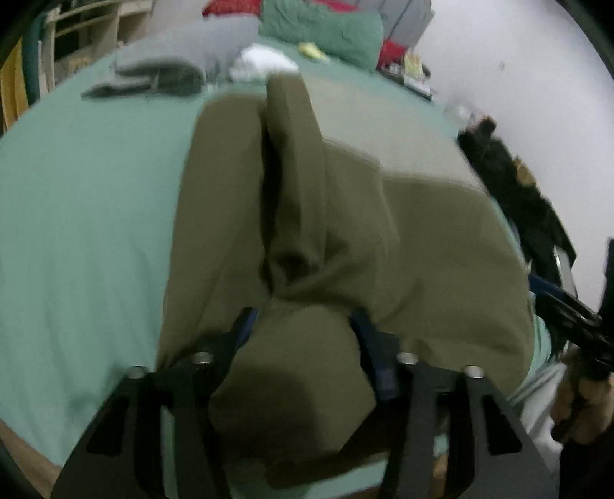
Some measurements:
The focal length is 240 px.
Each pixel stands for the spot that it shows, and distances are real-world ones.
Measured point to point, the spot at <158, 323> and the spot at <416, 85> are 1496 mm apart.
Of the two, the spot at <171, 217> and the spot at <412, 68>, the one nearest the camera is the spot at <171, 217>.
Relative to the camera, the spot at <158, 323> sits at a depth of 132 mm.
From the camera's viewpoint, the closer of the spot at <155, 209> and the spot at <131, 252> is the spot at <131, 252>.
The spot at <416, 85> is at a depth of 987 mm.
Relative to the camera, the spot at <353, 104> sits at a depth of 458 mm.
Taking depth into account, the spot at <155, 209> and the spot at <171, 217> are 18 mm apart.
